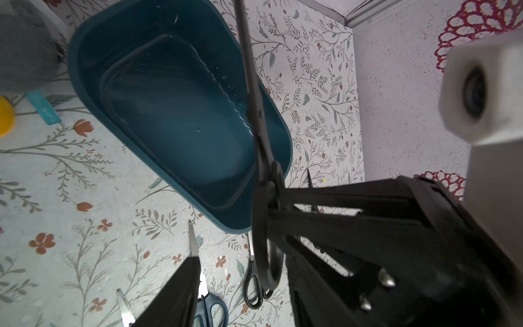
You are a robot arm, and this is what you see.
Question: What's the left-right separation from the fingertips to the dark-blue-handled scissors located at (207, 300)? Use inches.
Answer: 2.2 inches left

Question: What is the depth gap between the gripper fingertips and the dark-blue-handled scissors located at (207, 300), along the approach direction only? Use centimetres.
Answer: About 8.0 centimetres

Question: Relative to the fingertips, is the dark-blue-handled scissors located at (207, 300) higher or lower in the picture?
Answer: Lower

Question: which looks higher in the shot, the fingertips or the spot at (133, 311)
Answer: The fingertips

